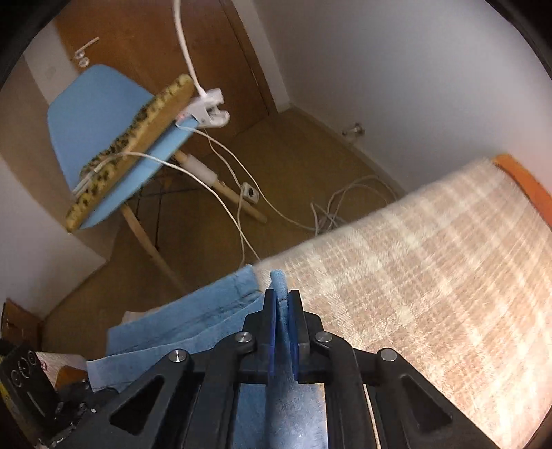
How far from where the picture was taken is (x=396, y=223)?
0.492 ft

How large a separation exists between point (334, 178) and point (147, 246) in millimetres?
624

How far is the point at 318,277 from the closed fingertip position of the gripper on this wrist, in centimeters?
3.2

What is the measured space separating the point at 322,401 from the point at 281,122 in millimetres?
1250

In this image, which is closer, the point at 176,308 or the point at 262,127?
the point at 176,308

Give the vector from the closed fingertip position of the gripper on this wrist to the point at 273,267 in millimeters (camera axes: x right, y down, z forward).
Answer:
(-4, -13, 30)

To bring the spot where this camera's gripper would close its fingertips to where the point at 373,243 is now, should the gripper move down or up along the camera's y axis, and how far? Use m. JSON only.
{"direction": "up", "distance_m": 0.031}

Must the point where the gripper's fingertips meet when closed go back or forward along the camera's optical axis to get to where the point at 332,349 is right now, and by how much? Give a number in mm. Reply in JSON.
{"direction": "back", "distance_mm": 62}

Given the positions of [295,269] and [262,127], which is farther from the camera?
[262,127]

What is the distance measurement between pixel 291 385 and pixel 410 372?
7.1cm

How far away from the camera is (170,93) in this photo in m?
0.27

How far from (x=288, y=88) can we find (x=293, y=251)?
1295mm

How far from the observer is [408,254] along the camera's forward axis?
132mm

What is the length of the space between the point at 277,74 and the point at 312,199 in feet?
3.08

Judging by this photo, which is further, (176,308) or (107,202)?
(107,202)

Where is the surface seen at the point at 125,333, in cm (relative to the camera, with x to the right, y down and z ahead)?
(-15.6, 10.0, 15.8)

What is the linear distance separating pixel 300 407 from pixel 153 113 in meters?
0.42

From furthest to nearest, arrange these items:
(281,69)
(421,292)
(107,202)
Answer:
(281,69) → (107,202) → (421,292)

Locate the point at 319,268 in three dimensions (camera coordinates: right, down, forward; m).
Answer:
(0.030, 0.023, 0.148)

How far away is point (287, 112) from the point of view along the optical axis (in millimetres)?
1159

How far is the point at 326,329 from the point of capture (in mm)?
121

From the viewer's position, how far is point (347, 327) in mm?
118

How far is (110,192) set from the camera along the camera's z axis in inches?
11.35

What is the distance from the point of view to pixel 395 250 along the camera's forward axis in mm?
138

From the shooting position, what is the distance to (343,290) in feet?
0.44

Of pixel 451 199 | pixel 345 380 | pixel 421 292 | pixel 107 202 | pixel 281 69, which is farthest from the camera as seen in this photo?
pixel 281 69

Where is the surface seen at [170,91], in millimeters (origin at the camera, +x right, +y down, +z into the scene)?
(-184, -249, 268)
